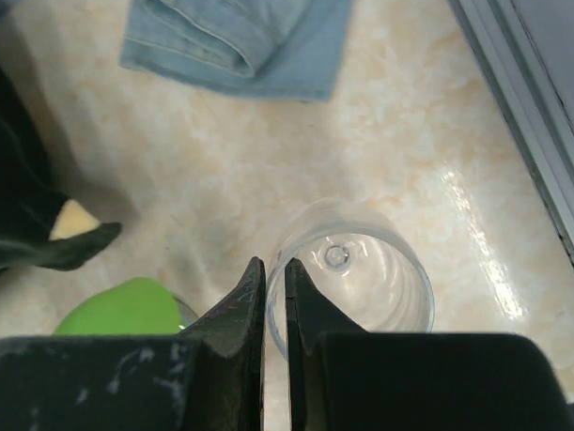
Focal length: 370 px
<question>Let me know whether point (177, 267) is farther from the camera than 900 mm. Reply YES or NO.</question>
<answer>NO.</answer>
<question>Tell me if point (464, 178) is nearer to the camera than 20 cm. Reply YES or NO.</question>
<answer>NO.</answer>
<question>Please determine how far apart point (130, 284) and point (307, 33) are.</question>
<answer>30.2 cm.</answer>
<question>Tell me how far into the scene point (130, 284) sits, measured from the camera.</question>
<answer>34.6 cm.</answer>
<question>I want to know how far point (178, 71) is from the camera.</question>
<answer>43.1 cm.</answer>
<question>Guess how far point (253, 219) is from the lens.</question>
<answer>43.1 cm.</answer>
